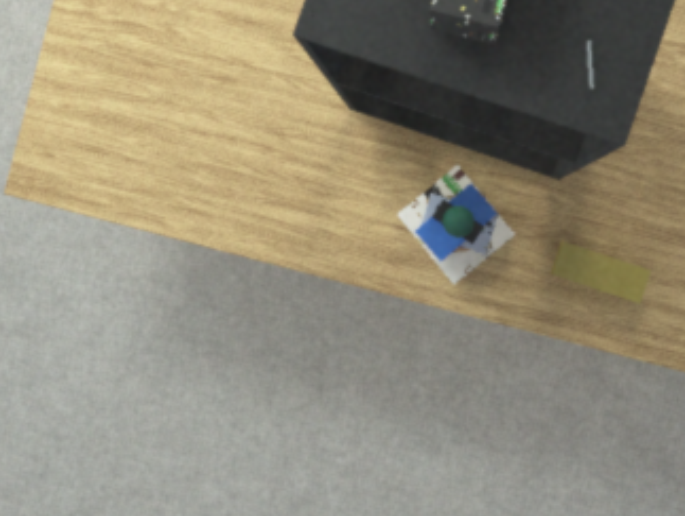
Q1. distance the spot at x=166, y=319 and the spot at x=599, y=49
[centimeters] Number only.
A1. 159

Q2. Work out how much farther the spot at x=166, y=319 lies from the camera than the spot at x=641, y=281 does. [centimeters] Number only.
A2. 90

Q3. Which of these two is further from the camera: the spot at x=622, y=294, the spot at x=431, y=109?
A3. spot at x=622, y=294

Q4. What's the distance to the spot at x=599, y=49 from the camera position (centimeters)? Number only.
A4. 91

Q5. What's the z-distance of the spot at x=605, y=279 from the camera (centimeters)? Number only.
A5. 142

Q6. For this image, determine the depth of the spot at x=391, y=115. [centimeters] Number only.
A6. 148

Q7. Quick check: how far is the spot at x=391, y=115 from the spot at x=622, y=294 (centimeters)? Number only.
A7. 44

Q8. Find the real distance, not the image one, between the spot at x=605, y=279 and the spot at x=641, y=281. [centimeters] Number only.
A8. 5

